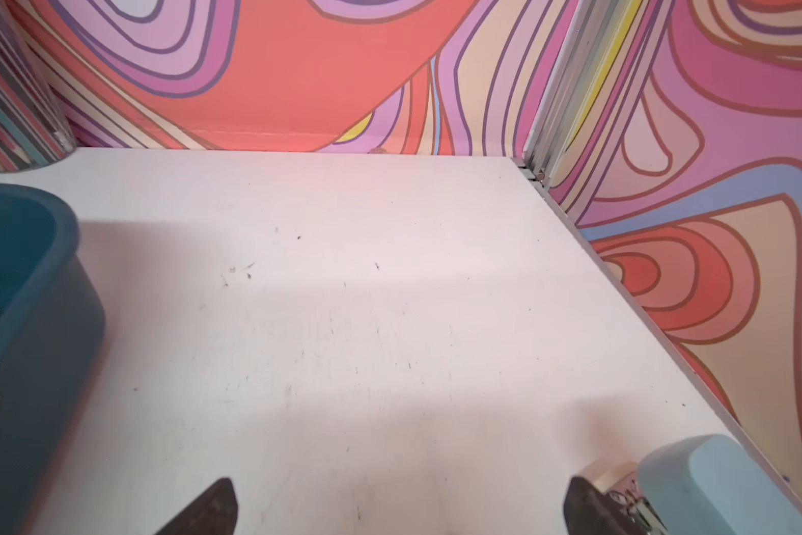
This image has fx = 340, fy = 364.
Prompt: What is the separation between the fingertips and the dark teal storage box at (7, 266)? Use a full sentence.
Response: The Euclidean distance from the gripper fingertips to the dark teal storage box at (7, 266) is 25.4 cm.

